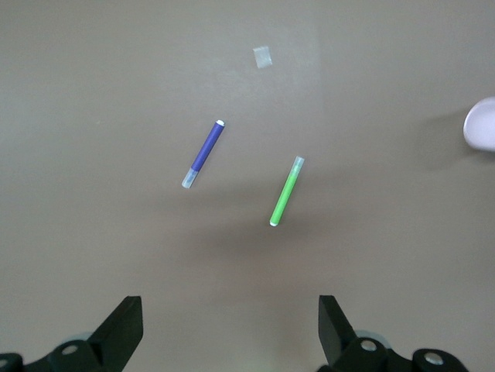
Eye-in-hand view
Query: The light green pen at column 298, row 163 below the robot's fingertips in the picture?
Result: no
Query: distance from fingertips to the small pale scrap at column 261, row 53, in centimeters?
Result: 43.0 centimeters
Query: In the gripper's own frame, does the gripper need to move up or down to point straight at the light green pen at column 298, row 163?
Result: up
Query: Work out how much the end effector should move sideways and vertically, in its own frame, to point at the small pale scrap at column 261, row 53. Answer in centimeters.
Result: 2.9 centimeters right, 25.4 centimeters up
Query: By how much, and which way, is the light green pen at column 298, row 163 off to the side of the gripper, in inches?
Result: 3.7 inches right
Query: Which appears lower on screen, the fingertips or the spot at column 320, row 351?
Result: the spot at column 320, row 351
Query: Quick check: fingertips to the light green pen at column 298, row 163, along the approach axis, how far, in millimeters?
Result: 364 millimeters
